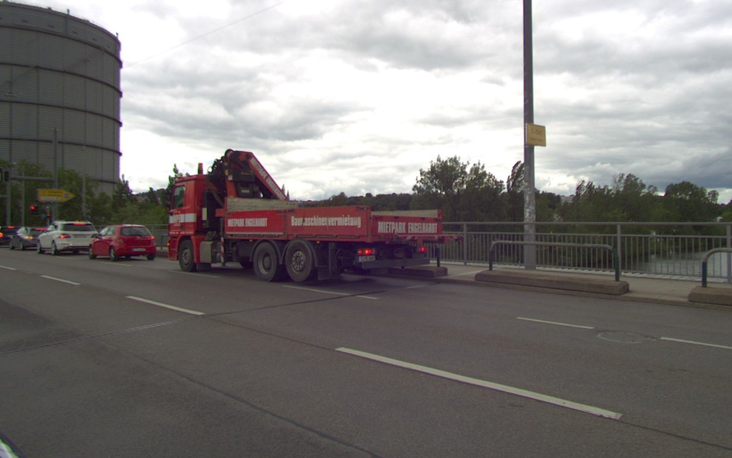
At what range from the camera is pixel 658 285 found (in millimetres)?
9857

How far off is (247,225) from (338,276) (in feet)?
9.99

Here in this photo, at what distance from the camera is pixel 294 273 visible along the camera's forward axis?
1156cm

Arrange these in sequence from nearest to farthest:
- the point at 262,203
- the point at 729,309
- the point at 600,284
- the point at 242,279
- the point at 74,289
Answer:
1. the point at 729,309
2. the point at 600,284
3. the point at 74,289
4. the point at 242,279
5. the point at 262,203

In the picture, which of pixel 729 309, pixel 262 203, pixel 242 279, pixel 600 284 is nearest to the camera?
pixel 729 309

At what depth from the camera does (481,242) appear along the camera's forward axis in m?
14.8

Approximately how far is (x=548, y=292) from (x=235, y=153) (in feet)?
30.9

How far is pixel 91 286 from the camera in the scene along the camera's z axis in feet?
35.9

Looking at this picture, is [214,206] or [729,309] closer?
[729,309]

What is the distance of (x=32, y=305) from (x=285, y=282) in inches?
194

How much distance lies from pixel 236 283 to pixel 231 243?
257cm

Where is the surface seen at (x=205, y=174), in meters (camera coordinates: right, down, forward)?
(-5.00, -1.68, 15.42)

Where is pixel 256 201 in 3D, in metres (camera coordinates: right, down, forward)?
(-3.19, -0.80, 14.39)

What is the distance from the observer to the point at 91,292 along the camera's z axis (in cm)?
996

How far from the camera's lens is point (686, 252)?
1073 cm

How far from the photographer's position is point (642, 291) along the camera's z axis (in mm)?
9153

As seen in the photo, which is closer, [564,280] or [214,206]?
[564,280]

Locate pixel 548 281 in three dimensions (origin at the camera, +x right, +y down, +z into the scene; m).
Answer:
(3.86, 1.07, 10.12)

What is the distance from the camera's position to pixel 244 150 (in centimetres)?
1453

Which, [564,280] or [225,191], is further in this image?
[225,191]

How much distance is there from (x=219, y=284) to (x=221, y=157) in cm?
442

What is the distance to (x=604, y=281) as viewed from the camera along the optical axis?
30.8 ft

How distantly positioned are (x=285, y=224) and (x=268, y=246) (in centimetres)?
89
